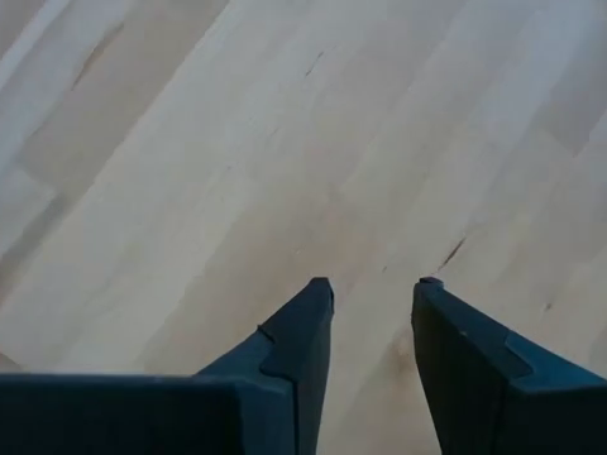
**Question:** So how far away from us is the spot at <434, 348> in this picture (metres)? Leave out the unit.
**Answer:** 0.083

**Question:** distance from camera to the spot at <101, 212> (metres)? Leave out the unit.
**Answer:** 0.280

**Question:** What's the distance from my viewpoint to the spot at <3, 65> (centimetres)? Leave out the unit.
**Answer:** 28.1

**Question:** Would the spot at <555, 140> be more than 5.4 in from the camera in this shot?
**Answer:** yes

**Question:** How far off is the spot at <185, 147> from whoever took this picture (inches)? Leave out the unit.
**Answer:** 11.4

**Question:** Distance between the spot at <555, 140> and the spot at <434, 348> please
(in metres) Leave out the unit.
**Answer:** 0.310

